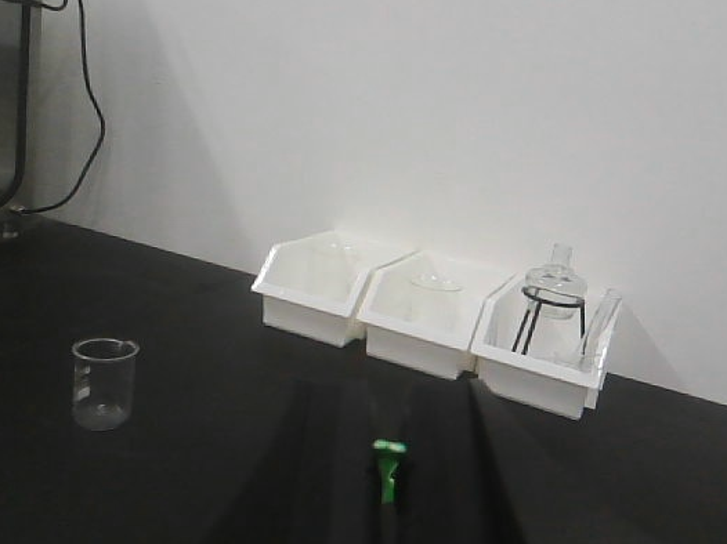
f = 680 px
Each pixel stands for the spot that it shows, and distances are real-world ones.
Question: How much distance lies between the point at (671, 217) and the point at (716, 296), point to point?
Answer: about 4.9 inches

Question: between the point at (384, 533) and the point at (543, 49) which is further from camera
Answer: the point at (543, 49)

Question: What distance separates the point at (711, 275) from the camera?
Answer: about 36.3 inches

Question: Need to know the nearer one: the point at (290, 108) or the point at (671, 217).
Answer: the point at (671, 217)

